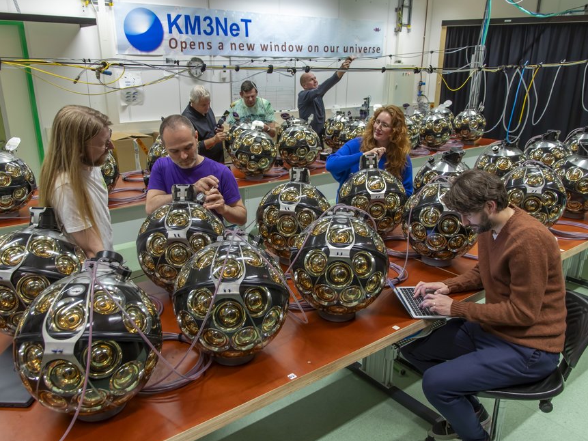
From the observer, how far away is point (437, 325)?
6.61ft

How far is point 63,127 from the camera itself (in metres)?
1.78

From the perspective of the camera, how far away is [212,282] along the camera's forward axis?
1378 mm

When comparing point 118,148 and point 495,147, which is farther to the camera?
point 118,148

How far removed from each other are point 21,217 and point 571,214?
3.77m

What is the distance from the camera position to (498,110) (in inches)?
385

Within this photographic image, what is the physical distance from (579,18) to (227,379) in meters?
9.08

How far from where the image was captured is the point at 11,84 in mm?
5986

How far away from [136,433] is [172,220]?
787mm

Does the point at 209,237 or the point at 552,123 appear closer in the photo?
the point at 209,237

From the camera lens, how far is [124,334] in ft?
3.89

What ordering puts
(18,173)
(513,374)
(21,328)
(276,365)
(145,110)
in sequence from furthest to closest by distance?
(145,110) → (18,173) → (513,374) → (276,365) → (21,328)

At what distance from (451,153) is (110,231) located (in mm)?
1921

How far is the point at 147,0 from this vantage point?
21.4 feet

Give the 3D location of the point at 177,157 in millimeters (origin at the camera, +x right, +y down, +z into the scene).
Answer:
(-605, -327, 2384)

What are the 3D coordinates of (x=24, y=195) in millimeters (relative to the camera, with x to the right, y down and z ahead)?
(-1733, -160, 2957)

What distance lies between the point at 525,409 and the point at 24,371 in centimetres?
248

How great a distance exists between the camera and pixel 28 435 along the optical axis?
1212 millimetres

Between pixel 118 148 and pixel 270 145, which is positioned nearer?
pixel 270 145

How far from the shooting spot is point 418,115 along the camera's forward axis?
5.56 m

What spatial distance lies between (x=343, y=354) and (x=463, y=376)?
56 centimetres

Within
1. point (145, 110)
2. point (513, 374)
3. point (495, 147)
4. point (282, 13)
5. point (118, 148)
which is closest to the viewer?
point (513, 374)

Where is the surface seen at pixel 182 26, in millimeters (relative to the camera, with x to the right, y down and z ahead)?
(-1677, -2926, 6930)
